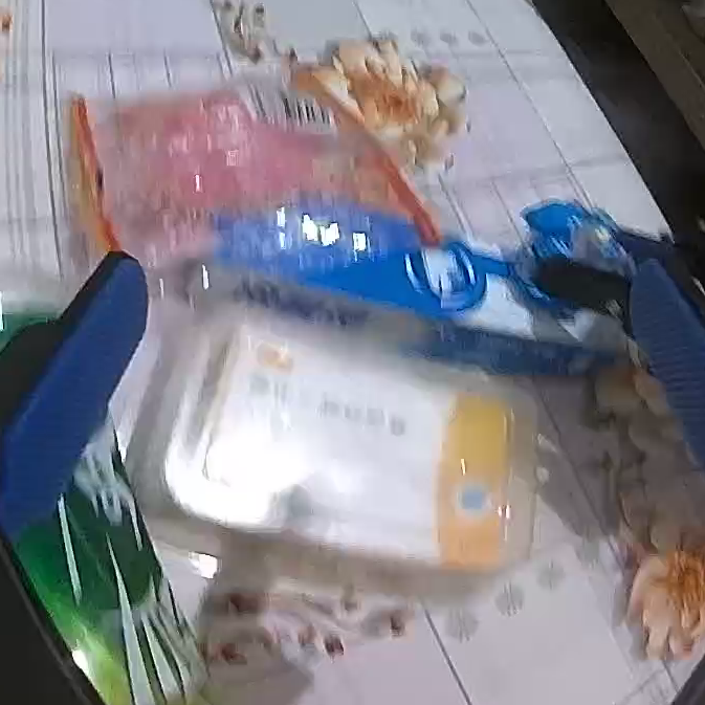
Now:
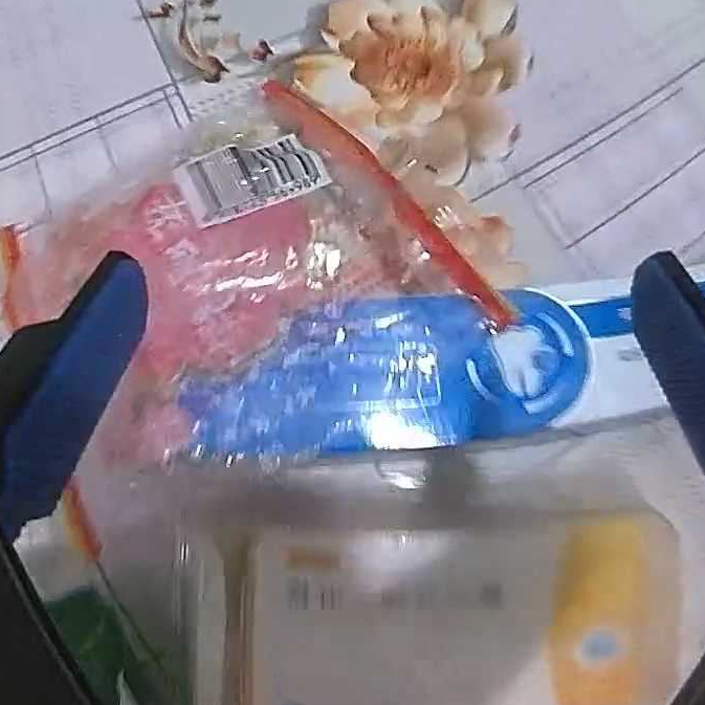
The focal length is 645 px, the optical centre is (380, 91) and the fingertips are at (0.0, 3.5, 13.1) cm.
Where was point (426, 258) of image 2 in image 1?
[391, 196]
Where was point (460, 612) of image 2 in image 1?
[374, 432]
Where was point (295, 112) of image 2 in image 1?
[314, 92]
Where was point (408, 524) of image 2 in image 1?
[347, 355]
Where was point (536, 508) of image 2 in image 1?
[436, 374]
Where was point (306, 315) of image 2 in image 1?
[308, 193]
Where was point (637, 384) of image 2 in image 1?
[513, 316]
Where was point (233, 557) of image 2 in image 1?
[217, 344]
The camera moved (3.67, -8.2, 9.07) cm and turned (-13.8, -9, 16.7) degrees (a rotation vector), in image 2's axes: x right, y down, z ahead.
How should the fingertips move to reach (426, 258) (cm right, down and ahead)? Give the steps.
In image 1: (391, 196)
Lens distortion: small
With the camera's turn undone = (391, 196) rotated by (13.8, 9, -16.7) degrees = (499, 19)
Disparity in y = 19 - 258 = -239 px
Pixels from centre = 19 - 91 = -72 px
Depth = (focal length · move down - pixels from centre · move ahead) / disparity = (645 · (-8.2) - (-72) · 9.07) / (-239) = (-5289 - (-653.04)) / (-239) = -4635.96 / (-239) = 19.4 cm
Right of the camera ≈ 1.4 cm
Down from the camera ≈ 5.2 cm
Offset = (right, down, depth) - fingertips = (1.4, 5.2, 19.4) - (0.0, 3.5, 13.1) = (1.4, 1.7, 6.3) cm
Is that point where the fingertips would close? no
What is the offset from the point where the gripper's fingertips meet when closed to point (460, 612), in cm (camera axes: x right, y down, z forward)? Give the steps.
In image 1: (374, 432)
Lens distortion: too large to triangulate
Depth by eye ≈ 13.2 cm
Right of the camera ≈ 2.2 cm
Down from the camera ≈ 14.2 cm
Offset = (right, down, depth) - fingertips = (2.2, 14.2, 13.2) - (0.0, 3.5, 13.1) = (2.2, 10.7, 0.1) cm
Is that point where the fingertips would close? no
